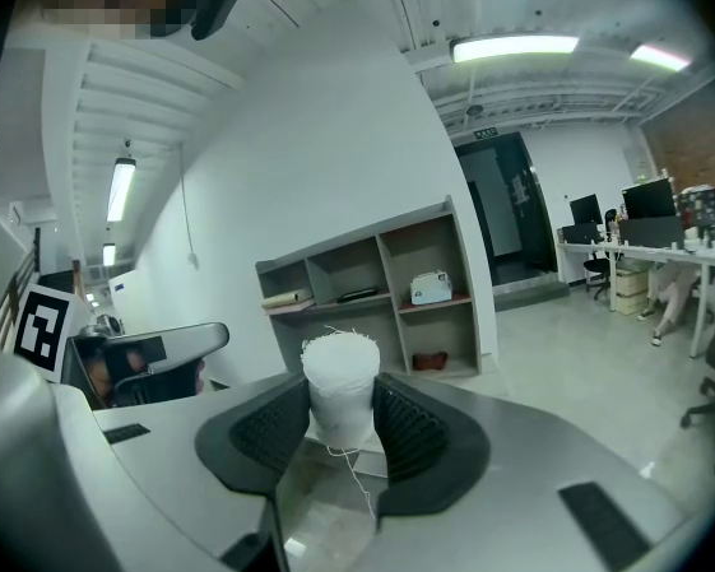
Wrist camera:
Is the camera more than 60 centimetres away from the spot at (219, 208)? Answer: Yes
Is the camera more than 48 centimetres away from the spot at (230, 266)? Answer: Yes
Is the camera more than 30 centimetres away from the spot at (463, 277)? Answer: Yes
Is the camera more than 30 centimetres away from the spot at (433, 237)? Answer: Yes
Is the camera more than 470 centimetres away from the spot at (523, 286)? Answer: No
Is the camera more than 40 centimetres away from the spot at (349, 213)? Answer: Yes
